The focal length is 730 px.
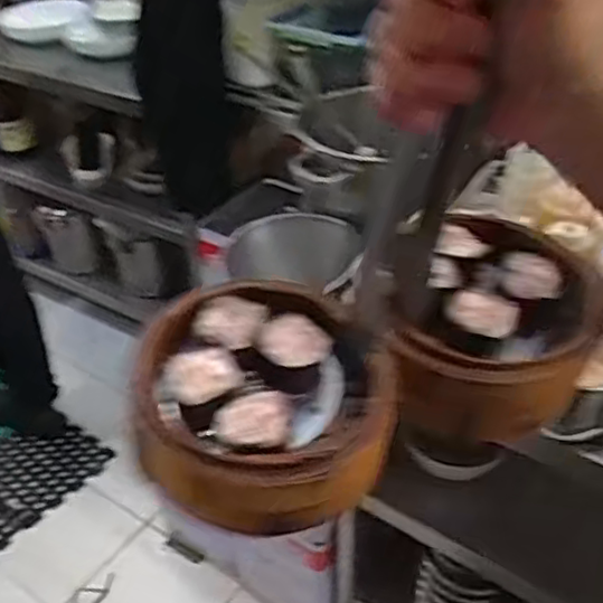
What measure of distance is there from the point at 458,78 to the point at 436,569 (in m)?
1.143

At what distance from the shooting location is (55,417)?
202.7 cm

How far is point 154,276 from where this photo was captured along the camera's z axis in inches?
88.42

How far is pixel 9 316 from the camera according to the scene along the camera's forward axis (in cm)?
195.3

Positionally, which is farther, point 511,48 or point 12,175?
point 12,175

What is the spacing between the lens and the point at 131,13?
184.9cm

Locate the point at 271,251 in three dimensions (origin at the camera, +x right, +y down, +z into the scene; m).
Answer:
(-0.051, -0.077, 1.206)

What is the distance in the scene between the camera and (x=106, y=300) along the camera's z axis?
243.1 centimetres

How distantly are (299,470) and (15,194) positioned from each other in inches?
82.83

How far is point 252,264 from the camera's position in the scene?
3.974 feet

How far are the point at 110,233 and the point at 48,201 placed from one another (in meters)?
0.206

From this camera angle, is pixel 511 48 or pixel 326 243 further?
pixel 326 243

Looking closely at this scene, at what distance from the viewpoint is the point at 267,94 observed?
5.138 feet

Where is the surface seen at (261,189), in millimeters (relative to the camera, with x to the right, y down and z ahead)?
(-89, -233, 1612)

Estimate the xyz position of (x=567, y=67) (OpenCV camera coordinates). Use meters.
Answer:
(0.101, -0.087, 0.300)

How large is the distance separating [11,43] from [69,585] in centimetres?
141.1

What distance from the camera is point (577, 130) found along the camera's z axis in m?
0.327

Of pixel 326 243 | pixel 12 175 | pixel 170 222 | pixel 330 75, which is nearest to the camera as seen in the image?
pixel 326 243

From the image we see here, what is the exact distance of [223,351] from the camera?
1.314 ft

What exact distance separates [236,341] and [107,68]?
5.303 feet

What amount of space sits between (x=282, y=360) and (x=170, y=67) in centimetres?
142.4

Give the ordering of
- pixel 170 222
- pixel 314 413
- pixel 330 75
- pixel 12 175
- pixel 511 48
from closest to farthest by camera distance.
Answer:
pixel 511 48 → pixel 314 413 → pixel 330 75 → pixel 170 222 → pixel 12 175

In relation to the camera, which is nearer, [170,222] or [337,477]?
[337,477]
